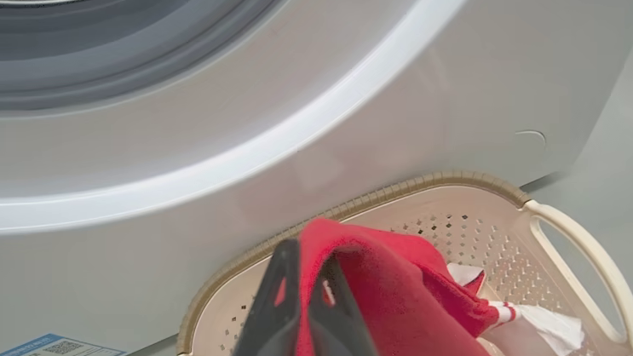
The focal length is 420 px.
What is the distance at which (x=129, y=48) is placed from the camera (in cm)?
23.4

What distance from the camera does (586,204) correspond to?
1.609 feet

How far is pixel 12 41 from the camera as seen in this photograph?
21.3cm

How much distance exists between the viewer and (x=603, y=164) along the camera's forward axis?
1.699ft

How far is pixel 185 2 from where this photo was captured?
22.4 cm

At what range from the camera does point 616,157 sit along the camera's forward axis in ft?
1.72

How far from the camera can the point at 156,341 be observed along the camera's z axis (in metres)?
0.41

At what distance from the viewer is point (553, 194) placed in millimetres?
497

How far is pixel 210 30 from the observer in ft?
0.78
